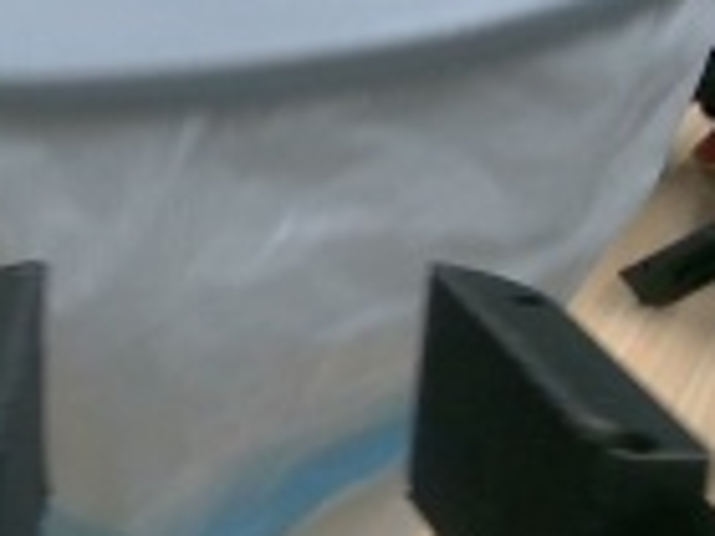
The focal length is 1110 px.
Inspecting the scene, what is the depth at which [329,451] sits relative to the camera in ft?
0.560

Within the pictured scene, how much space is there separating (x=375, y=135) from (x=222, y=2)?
0.086 feet

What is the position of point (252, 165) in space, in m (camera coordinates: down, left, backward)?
(-0.012, 0.012, -0.128)

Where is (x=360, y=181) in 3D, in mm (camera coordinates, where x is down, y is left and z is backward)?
(-11, 0, -139)

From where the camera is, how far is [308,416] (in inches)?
6.26

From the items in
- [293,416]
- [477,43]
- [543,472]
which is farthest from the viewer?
[293,416]

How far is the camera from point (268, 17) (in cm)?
12.1

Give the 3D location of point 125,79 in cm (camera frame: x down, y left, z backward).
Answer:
(-1.9, 2.4, -11.2)

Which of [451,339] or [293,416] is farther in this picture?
[293,416]

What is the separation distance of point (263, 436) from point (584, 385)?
0.077m

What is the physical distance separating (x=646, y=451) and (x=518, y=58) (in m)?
0.073

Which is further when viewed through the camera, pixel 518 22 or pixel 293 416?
pixel 293 416

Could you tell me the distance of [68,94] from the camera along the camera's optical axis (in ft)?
0.364

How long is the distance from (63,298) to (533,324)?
5.6 centimetres

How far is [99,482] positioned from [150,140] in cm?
5.0

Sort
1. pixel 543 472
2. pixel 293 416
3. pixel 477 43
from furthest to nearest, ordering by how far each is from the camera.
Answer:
pixel 293 416 → pixel 477 43 → pixel 543 472

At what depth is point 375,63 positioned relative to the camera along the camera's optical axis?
0.412ft

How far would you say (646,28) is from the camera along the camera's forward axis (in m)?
0.154

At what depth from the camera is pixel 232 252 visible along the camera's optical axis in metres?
0.133

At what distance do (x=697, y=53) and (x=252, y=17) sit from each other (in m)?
0.079

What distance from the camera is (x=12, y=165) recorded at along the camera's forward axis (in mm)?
115

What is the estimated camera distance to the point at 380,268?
149 mm
